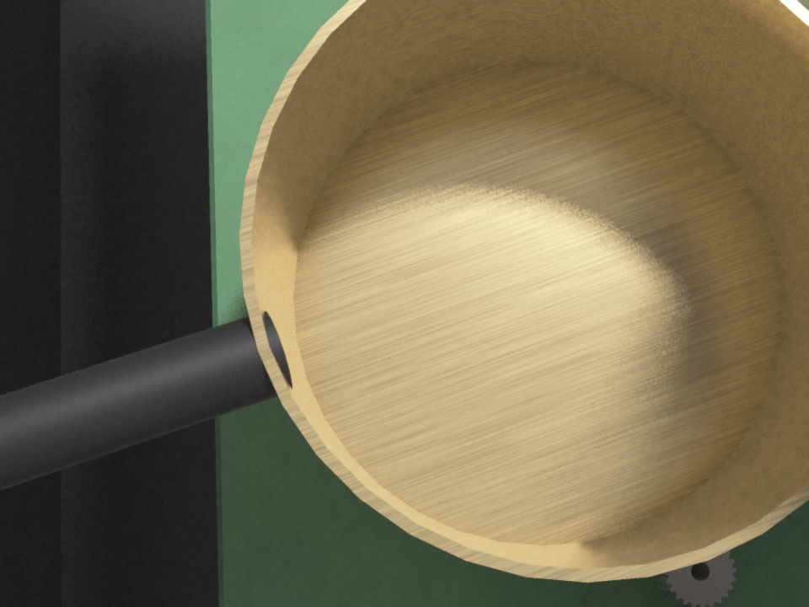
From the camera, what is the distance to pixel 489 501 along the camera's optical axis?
15.16 inches

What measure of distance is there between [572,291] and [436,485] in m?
0.076

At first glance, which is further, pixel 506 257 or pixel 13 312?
pixel 13 312

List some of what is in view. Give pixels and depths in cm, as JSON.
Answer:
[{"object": "pot", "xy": [513, 282], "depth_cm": 39.6}]

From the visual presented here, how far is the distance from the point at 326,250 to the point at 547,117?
0.281 ft

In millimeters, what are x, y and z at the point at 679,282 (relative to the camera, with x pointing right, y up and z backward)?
(89, 7, -397)

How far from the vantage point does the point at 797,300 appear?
382 mm

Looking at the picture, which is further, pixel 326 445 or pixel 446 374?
pixel 446 374

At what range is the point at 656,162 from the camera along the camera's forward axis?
0.403 metres

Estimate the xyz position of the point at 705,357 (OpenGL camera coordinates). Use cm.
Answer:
(9.7, -1.7, -39.3)

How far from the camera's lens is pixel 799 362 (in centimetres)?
37.0

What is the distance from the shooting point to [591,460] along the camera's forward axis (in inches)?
15.25

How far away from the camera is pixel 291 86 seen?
31.2 centimetres

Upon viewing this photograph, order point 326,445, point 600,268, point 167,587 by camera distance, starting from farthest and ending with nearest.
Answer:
point 167,587 > point 600,268 > point 326,445

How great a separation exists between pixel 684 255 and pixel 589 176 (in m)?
0.040

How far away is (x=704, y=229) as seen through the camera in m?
0.399

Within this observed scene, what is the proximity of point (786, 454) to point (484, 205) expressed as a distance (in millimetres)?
126

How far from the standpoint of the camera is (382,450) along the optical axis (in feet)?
1.271
